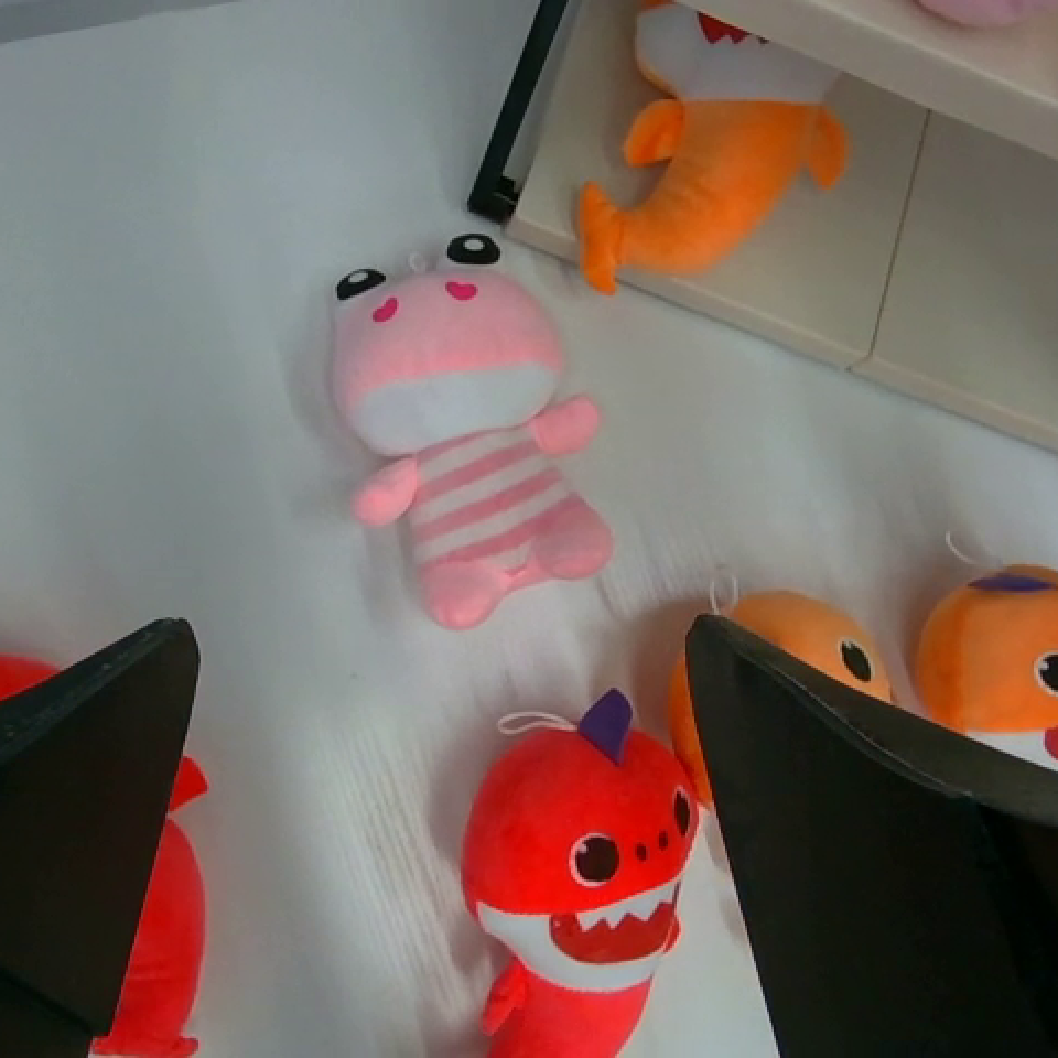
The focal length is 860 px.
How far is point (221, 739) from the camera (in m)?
0.457
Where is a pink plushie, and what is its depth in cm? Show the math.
Pixel: (448, 358)
Edges: (398, 281), (530, 584)
Apparent span = √((530 - 398)² + (584 - 281)²) = 331 px
Actual span ≈ 16.6 cm
Distance from the camera = focal length · actual span / apparent span = 860 · 16.6 / 331 = 43.1 cm
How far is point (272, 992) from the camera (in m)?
0.446
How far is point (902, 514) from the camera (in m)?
0.531
